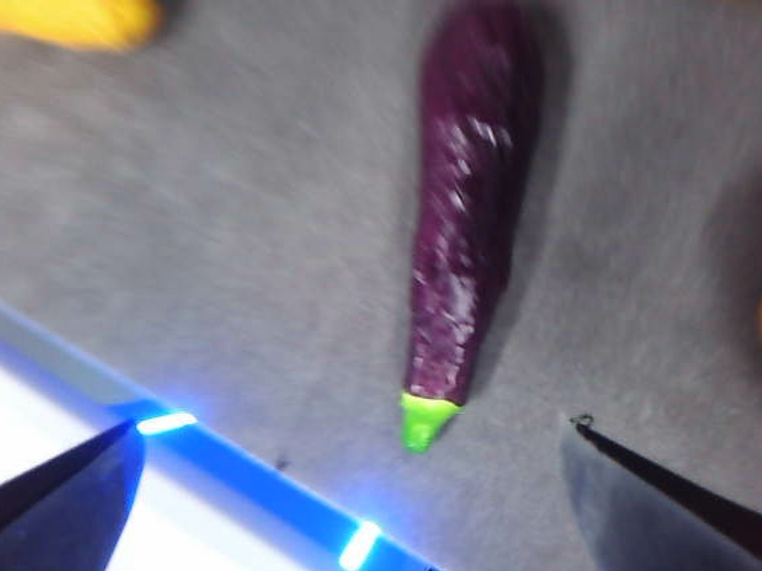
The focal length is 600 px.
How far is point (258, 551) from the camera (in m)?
0.28
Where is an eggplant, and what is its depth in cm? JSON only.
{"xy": [479, 86], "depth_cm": 19.6}
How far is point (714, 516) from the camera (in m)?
0.09
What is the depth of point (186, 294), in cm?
28.2
